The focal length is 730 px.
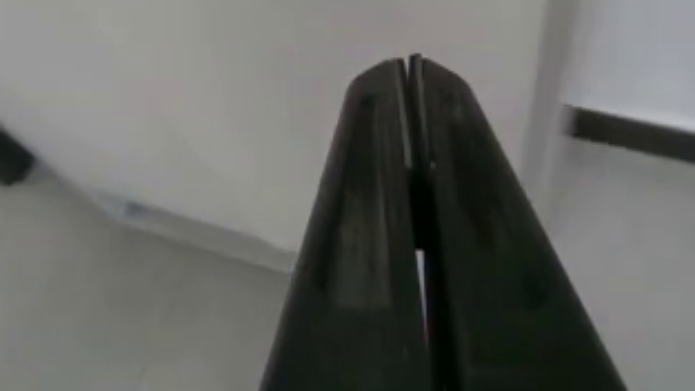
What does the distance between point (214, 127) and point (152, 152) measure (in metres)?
0.142

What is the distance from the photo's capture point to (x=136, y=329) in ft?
3.387

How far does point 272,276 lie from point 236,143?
0.415 meters

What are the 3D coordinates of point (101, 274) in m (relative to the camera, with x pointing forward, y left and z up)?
(1.070, 0.357, -0.112)

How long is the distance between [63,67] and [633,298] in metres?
0.740

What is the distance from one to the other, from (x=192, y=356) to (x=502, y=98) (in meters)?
0.713

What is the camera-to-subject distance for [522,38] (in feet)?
1.204

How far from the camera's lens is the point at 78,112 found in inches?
27.41

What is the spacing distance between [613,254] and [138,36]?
712 mm

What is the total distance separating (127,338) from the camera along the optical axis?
103.1 cm

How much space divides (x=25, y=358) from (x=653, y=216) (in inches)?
35.03

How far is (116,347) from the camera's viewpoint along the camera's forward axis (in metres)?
1.028

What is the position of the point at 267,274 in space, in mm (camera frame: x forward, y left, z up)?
(1025, 111, -107)

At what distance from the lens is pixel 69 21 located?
521mm

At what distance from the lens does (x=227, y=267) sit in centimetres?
104.0

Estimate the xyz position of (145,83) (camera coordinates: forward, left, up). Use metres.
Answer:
(0.579, 0.163, 0.091)

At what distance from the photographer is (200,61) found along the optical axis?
511mm

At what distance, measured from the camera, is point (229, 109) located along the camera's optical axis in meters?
0.575
